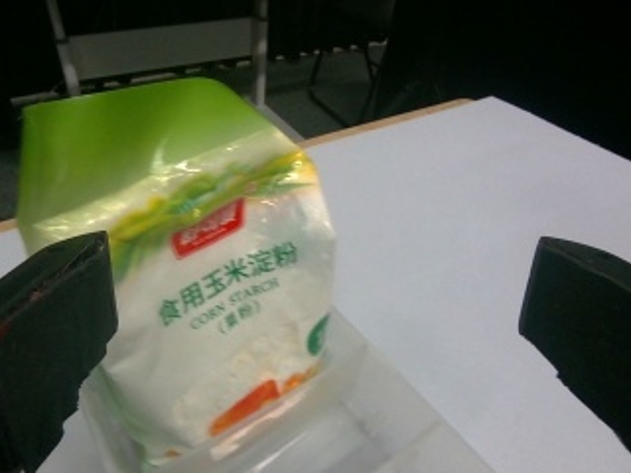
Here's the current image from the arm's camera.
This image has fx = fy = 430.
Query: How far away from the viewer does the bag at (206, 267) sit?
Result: Approximately 18.3 centimetres.
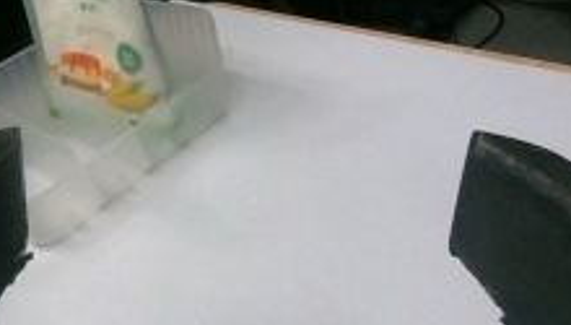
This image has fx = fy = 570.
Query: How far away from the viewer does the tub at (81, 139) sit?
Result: Approximately 49.3 centimetres.
